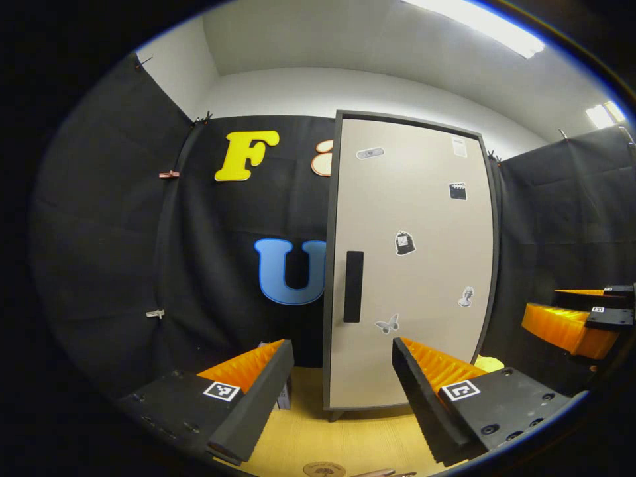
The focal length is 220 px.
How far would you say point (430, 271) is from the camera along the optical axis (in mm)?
363

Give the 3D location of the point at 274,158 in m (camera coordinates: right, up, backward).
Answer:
(-0.207, 0.415, -0.902)

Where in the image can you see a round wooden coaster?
(323, 469)

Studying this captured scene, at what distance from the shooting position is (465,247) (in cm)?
35.6

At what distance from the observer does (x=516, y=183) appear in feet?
2.741

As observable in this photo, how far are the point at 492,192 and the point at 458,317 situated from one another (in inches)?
12.91

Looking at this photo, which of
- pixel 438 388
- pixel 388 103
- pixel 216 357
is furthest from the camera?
pixel 388 103

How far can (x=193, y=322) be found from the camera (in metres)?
0.794

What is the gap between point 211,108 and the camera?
94.8 cm

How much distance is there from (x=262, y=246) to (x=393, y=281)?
60.6 centimetres

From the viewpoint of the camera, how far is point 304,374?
738mm

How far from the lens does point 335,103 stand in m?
1.016

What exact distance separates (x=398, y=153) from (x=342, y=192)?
0.517 feet

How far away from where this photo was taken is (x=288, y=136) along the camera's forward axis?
92.4 centimetres

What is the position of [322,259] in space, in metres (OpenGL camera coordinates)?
(0.019, -0.095, -0.848)

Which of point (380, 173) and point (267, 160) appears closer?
point (380, 173)

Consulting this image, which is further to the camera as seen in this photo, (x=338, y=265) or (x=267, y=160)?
(x=267, y=160)

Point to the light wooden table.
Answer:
(343, 437)

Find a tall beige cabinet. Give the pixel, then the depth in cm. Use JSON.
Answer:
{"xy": [413, 265], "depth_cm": 36.8}

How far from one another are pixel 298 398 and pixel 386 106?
172.3 cm

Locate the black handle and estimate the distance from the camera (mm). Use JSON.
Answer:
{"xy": [353, 286], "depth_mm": 350}
